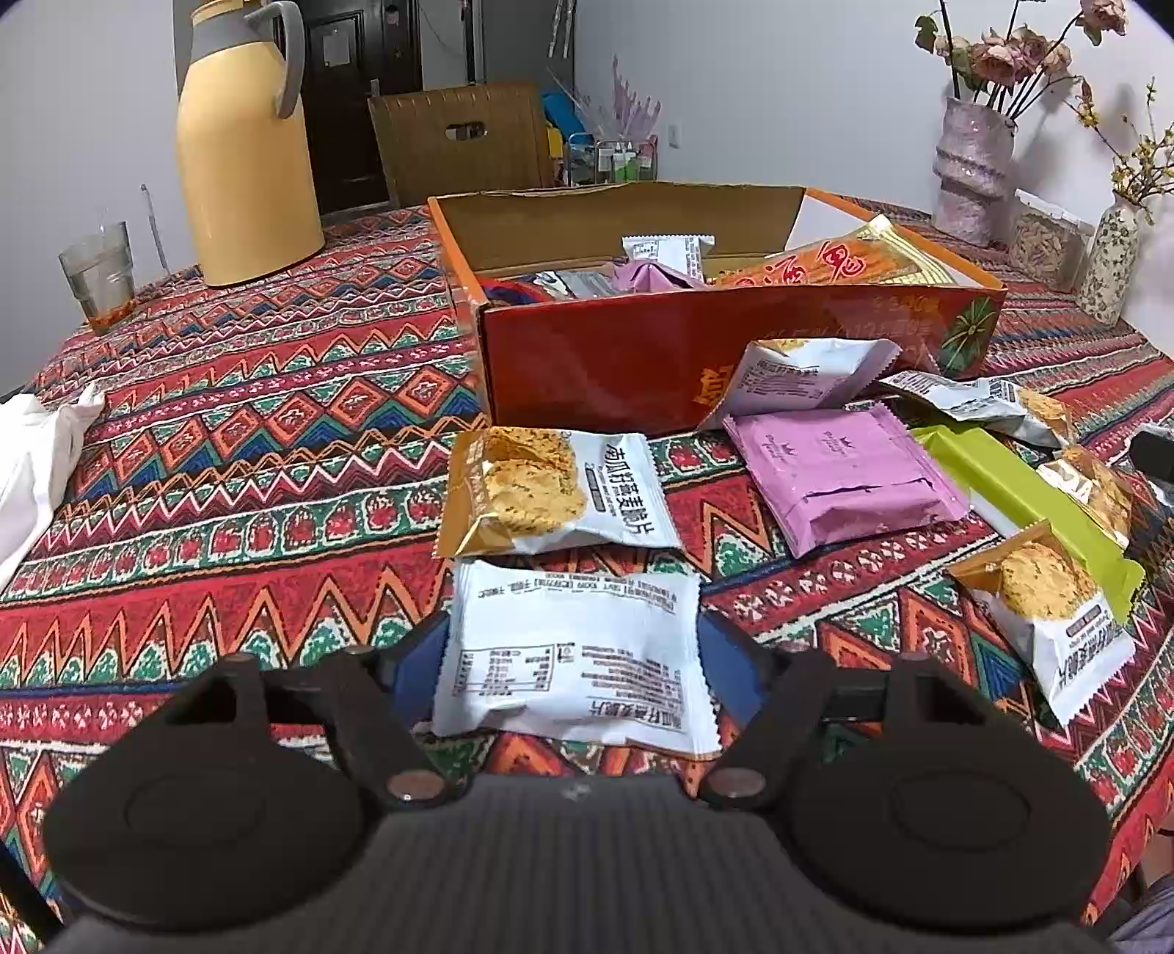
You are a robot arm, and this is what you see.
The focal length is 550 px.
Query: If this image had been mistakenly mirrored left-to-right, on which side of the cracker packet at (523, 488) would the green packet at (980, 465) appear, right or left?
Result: left
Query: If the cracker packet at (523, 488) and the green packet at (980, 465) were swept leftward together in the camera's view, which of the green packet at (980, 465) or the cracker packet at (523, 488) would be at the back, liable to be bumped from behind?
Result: the green packet
